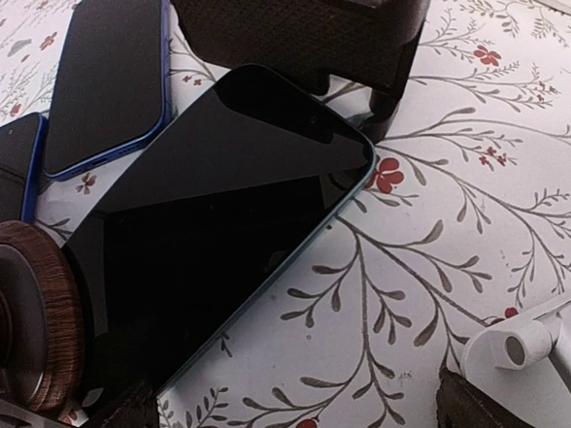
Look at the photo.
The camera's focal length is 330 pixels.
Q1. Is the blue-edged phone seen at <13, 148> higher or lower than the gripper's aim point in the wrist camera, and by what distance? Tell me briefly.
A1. Nudge it 7.3 cm up.

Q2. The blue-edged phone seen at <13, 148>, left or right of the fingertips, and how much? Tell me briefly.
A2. Maybe 14.9 cm left.

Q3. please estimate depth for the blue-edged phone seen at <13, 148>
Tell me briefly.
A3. About 12.6 cm from the camera.

